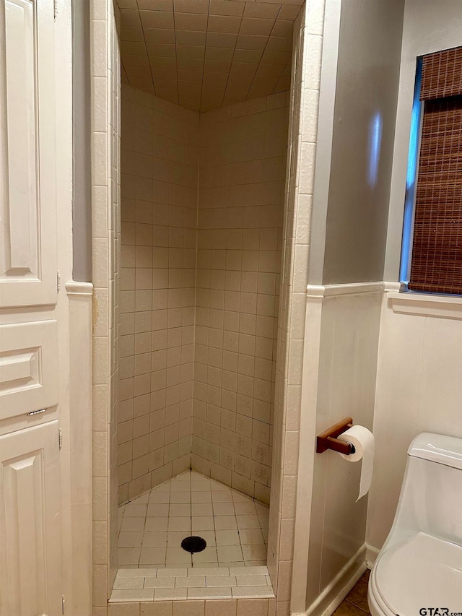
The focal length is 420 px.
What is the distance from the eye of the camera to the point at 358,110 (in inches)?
59.1

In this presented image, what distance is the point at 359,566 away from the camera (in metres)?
1.91

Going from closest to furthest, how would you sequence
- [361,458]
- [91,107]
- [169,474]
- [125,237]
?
[91,107] → [361,458] → [125,237] → [169,474]

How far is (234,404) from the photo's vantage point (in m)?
2.44

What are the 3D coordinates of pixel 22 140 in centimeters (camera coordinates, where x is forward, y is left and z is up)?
(118, 59, 47)

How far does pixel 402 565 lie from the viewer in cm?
135

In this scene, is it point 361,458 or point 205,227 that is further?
point 205,227

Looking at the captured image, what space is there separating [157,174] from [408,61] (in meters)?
1.29

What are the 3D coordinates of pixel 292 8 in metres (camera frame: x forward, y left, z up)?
(1.36, -0.20, 0.97)

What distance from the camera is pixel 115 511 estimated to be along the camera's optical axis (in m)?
1.57

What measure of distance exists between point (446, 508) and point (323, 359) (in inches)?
27.4

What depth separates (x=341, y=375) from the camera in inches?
63.7

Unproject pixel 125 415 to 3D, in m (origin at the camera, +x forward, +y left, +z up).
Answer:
(2.23, 0.56, -0.57)

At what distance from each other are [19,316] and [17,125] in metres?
0.54

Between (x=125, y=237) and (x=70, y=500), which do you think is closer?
(x=70, y=500)

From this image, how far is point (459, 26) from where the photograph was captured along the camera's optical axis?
1.60 metres

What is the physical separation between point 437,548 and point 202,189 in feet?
6.77

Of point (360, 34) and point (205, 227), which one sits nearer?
point (360, 34)

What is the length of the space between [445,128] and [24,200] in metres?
1.58

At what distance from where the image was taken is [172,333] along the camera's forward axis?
2465 millimetres

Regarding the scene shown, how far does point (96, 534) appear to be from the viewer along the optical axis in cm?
145

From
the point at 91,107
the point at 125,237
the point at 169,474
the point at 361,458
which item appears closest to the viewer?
the point at 91,107

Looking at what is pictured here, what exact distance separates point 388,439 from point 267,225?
1.20 metres
